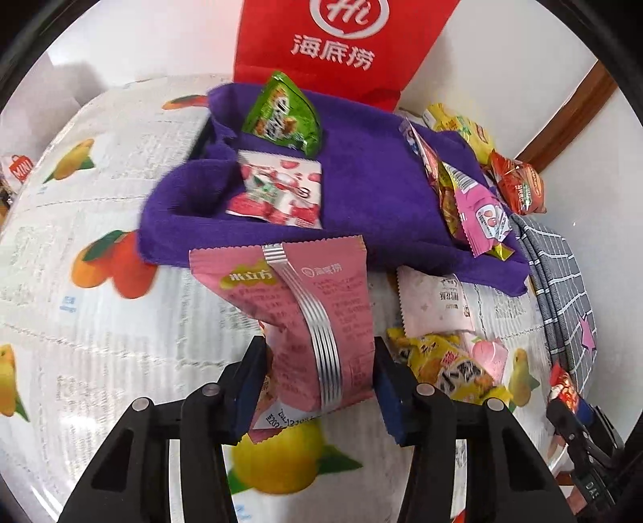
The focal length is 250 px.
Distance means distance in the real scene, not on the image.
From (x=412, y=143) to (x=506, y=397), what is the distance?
10.39 inches

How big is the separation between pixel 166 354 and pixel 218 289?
0.249 ft

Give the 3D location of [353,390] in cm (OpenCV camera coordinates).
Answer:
(1.4, 4.3, 8.8)

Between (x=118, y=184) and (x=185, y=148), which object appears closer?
(x=118, y=184)

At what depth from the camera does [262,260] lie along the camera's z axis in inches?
3.78

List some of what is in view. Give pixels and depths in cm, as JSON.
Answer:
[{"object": "pink snack packet", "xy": [318, 306], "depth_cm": 8.8}]

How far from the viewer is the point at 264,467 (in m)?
0.107

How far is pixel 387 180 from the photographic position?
9.05 inches

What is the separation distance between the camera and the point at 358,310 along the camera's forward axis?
9.6 cm

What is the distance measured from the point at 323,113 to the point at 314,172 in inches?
4.32

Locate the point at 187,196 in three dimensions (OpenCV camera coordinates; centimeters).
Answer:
(-7.9, -5.0, 12.9)

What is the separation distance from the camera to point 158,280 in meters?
0.135

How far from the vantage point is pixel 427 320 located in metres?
0.156

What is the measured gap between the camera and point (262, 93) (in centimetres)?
17.0

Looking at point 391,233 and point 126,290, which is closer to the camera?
point 126,290

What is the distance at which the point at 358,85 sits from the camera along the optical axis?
24.1cm

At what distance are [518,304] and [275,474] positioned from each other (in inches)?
11.85

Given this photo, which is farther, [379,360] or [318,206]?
[318,206]
